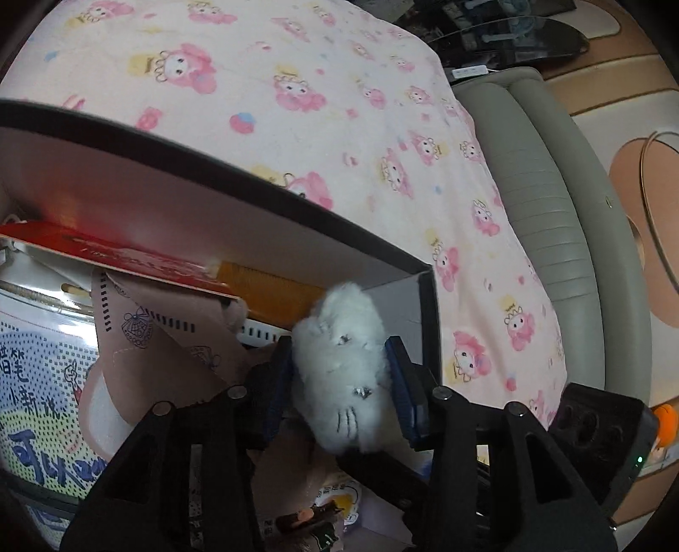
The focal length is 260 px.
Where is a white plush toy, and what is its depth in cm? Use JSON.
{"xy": [343, 380], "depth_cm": 9.1}
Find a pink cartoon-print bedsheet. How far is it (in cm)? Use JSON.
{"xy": [321, 98], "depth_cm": 29.6}
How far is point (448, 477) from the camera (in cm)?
4.3
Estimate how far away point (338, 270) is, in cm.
17.2
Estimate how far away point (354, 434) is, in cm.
8.3
